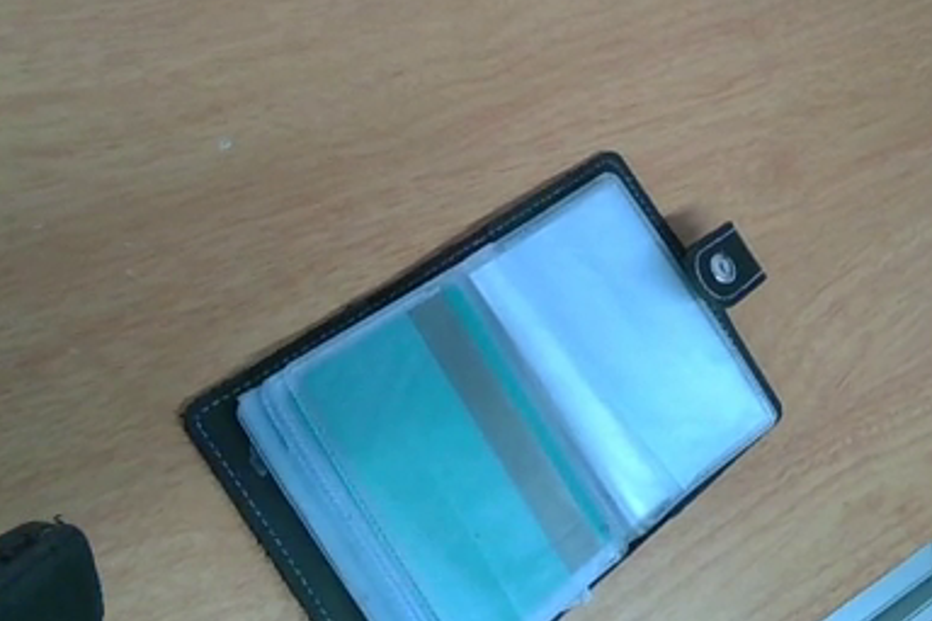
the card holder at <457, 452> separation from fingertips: 162 millimetres
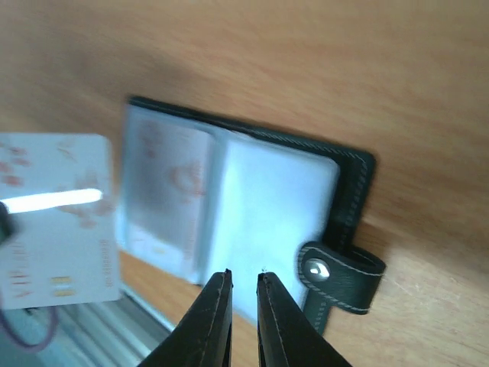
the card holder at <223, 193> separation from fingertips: 68 millimetres
